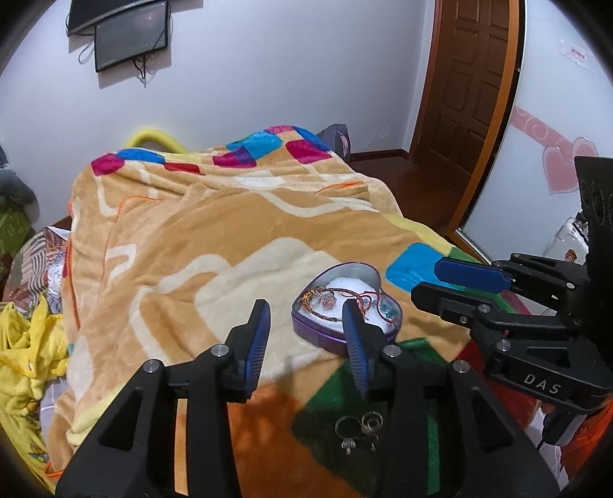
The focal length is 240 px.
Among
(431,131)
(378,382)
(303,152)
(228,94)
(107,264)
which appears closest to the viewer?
(378,382)

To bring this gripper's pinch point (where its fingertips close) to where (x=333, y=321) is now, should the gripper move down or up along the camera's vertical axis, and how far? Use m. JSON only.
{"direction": "down", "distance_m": 0.029}

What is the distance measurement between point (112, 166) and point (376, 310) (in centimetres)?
61.7

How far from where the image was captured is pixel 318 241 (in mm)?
317

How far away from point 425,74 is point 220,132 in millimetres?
1698

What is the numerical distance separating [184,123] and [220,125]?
21.4 cm

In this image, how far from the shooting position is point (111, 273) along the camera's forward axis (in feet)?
0.961

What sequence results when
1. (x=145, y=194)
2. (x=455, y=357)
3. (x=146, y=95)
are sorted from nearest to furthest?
(x=455, y=357) → (x=145, y=194) → (x=146, y=95)

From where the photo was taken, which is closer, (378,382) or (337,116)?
(378,382)

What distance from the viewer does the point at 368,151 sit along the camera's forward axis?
1.850m

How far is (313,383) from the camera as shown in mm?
181

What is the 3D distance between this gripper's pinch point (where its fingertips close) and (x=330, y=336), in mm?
76

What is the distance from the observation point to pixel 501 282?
115mm

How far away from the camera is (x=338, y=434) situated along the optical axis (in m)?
0.143

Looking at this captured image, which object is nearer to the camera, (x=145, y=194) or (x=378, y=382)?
(x=378, y=382)

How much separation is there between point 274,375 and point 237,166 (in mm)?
589

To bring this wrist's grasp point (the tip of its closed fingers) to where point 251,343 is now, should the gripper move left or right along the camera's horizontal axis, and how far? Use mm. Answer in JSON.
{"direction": "left", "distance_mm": 21}

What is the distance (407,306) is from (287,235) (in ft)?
0.567

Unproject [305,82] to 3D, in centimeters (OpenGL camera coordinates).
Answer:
(-0.5, 101.3, -119.6)

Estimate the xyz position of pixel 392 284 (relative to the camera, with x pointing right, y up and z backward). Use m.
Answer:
(0.103, -0.045, -0.269)

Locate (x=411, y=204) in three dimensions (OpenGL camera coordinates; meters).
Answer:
(0.713, 0.292, -1.481)

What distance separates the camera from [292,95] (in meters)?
1.225

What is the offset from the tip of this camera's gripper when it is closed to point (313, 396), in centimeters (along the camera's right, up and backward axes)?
(0.6, -9.2, -4.1)

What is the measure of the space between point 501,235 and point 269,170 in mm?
1133

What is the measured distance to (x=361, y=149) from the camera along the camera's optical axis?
1.801m

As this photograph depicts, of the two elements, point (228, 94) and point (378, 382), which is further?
point (228, 94)

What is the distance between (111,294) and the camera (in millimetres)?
231
